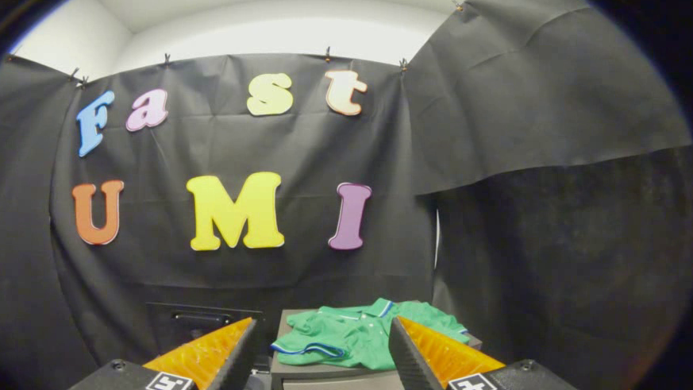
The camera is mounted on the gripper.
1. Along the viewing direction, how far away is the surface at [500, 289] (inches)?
Estimated at 26.0 inches.
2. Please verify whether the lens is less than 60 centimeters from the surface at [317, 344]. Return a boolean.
True
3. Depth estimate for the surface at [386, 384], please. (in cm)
Estimated at 31.4 centimeters.
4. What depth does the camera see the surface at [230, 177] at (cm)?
88.0 centimeters from the camera.
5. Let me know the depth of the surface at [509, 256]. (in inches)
The camera is 25.6 inches from the surface at [509, 256].
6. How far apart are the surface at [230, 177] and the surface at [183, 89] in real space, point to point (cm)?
About 53.7 centimeters apart.
